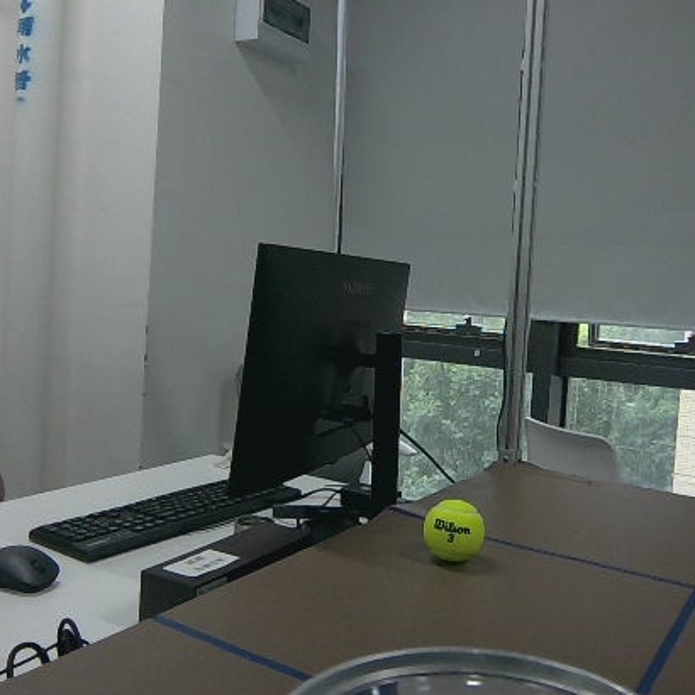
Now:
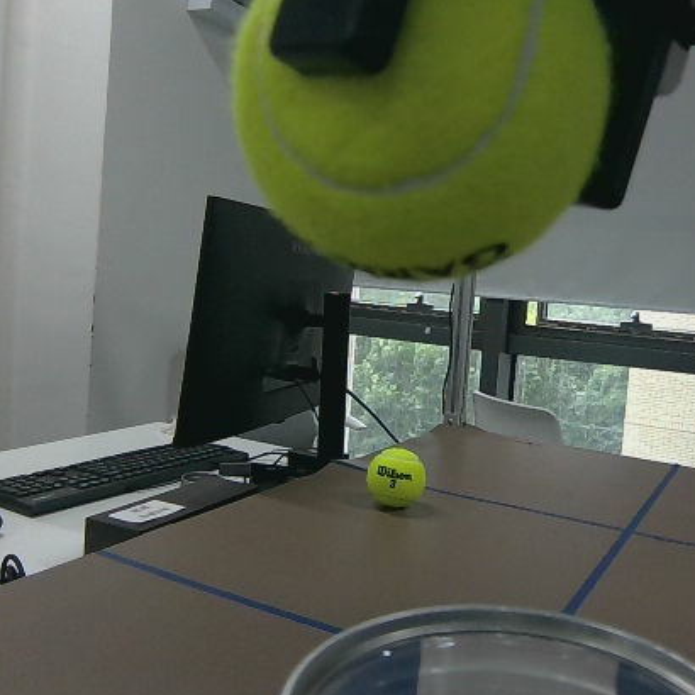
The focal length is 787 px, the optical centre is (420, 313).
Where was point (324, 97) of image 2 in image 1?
moved
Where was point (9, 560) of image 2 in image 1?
[65, 624]
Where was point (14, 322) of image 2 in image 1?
[70, 352]
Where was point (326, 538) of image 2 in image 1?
[384, 599]
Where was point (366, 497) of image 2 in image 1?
[423, 549]
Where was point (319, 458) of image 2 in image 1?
[373, 500]
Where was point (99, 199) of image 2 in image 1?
[151, 230]
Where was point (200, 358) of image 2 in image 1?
[253, 406]
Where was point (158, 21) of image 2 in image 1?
[207, 52]
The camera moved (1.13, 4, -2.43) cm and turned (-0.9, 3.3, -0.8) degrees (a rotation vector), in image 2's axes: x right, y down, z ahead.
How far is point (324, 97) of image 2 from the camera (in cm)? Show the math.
Same point in image 1: it moved, so can't triangulate
Depth ≈ 12.0 cm
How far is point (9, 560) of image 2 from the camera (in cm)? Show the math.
Same point in image 1: (65, 624)
Lens distortion: small
With the camera's turn undone = (65, 624) rotated by (0.9, -3.3, 0.8) degrees = (7, 613)
Parallax in y = 613 - 560 = 53 px
Pixels from centre = 613 - 313 = 300 px
Depth = (focal length · move down - pixels from centre · move ahead) / parallax = (787 · 4 - 300 · (-2.43)) / 53 = (3148 - (-729)) / 53 = 3877 / 53 = 73.2 cm
